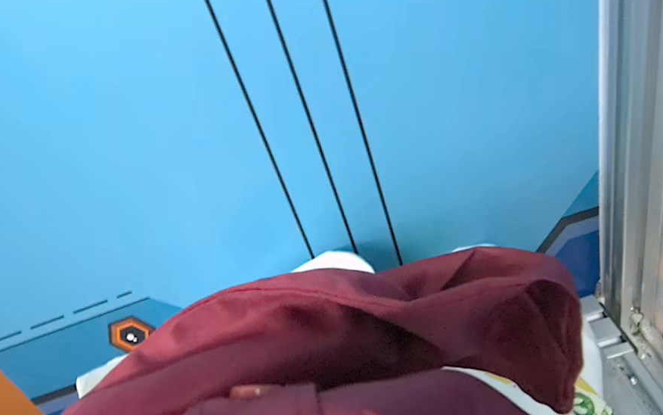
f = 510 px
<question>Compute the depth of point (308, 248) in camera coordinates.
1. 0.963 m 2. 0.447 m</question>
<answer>2</answer>
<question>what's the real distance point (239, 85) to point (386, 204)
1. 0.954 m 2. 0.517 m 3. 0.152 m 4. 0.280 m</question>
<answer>3</answer>
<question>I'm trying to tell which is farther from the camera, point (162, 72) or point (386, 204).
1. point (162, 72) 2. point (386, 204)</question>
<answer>2</answer>
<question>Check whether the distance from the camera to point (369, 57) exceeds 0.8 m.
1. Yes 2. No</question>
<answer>2</answer>
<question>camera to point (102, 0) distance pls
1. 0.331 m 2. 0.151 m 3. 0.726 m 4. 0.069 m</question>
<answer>1</answer>
